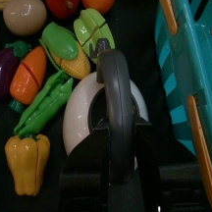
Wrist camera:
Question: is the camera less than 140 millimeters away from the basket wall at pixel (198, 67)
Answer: yes

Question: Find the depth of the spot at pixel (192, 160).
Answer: 7.2 centimeters or so.

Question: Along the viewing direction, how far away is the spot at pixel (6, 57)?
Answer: Somewhere near 21.5 centimeters.

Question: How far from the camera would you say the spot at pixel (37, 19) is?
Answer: I'd estimate 22.7 centimeters.

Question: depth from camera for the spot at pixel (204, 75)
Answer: 11.4 centimeters or so.

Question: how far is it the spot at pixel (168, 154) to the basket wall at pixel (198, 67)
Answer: Roughly 6.8 centimeters.

